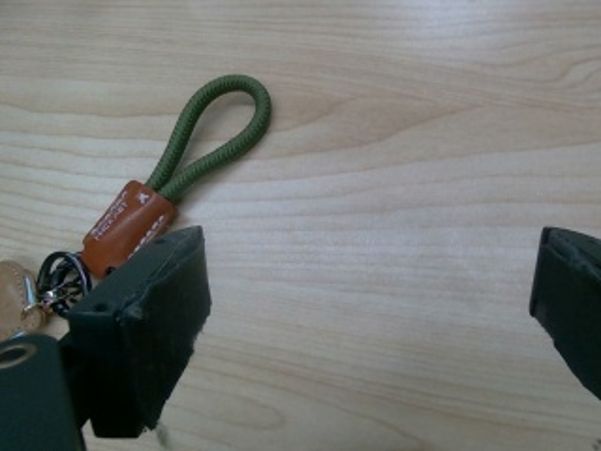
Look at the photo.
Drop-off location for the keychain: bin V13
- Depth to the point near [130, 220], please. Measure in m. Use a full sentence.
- Measured from the camera, the point near [130, 220] is 0.166 m away.
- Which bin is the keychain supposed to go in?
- Bin V13
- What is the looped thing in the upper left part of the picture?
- A green cord keychain loop
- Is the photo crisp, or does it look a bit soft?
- It looks a bit soft and grainy, with fine details not very sharp.
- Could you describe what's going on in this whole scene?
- A gripper with dark jaws is held over a pale wood-grain surface. On the left lies a keychain with a green cord loop, a brown leather piece and metal rings, with a tan item partly visible at the edge. The rest of the surface between the jaws is mostly empty.
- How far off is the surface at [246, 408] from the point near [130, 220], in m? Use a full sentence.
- The 3D distance between the point near [130, 220] and the surface at [246, 408] comes to 0.084 m.
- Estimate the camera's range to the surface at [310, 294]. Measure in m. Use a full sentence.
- The camera is separated from the surface at [310, 294] by 0.155 m.
